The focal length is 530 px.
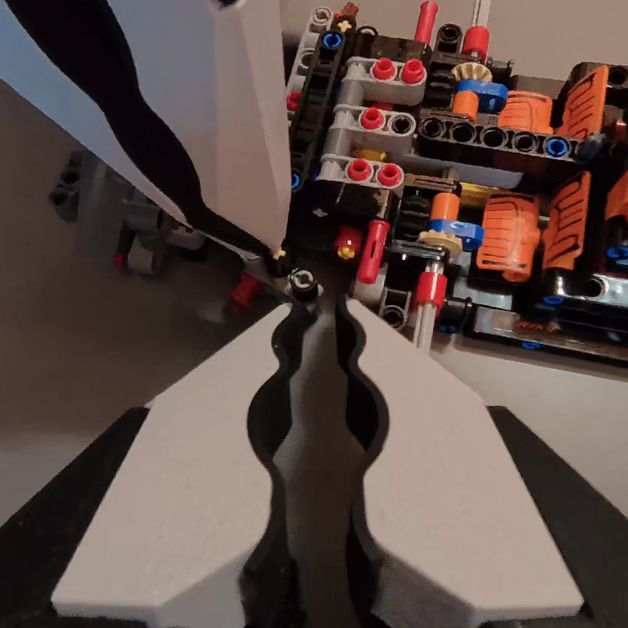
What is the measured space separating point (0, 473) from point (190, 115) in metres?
0.125

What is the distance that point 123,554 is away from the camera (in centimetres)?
6.7

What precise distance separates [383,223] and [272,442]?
6.6 cm

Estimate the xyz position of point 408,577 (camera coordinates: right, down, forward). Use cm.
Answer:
(1.2, 3.4, 6.5)

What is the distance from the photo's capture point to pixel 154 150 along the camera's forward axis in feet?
0.363

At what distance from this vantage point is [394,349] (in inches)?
4.33

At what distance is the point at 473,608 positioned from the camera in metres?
0.060

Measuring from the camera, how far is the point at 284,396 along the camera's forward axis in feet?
0.342

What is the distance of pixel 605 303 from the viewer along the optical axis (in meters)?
0.135

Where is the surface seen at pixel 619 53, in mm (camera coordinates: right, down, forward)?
(106, -89, 192)

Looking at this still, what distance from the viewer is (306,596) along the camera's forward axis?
13.8 centimetres

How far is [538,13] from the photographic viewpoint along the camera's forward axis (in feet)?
0.661

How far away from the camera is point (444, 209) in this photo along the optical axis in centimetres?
14.7

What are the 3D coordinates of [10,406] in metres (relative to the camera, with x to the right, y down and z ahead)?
(-0.094, 0.030, 0.164)
